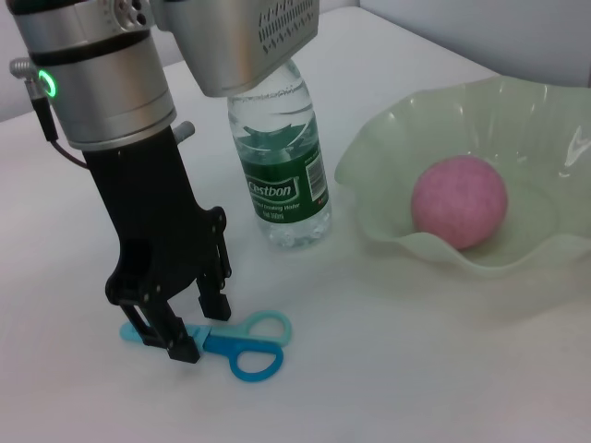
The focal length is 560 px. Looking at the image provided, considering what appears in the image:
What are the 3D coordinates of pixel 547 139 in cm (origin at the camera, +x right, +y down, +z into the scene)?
(19.4, -6.6, 44.6)

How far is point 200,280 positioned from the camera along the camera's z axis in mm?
362

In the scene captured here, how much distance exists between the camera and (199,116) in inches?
25.20

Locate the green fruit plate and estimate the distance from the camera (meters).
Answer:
(546,258), 0.339 meters

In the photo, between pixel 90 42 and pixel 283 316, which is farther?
pixel 283 316

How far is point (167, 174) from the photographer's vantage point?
290mm

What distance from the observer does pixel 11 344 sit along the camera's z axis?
0.408m

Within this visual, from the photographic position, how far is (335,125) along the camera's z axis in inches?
22.62

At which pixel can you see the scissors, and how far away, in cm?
(225, 338), 37.1 cm

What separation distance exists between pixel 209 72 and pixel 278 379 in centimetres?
18.8

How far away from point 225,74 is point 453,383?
0.212m

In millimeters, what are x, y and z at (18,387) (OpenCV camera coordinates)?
(-188, 110, 376)

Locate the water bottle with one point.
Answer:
[282, 175]

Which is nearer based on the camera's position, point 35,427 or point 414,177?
point 35,427

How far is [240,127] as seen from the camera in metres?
0.376

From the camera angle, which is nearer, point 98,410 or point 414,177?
point 98,410

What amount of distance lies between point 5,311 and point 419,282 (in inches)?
12.44

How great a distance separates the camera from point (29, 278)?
1.523ft

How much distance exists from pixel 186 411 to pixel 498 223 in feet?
0.769

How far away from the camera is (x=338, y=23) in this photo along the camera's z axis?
79.0 cm

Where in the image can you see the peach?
(459, 201)
